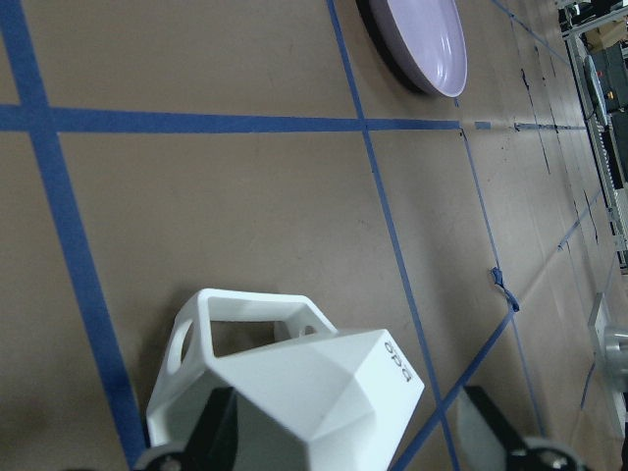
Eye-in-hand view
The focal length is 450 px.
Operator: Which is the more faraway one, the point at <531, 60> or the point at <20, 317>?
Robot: The more distant is the point at <531, 60>.
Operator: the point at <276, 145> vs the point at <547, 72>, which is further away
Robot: The point at <547, 72>, by depth.
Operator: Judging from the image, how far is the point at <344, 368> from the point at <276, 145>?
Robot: Estimated: 5.6 inches.
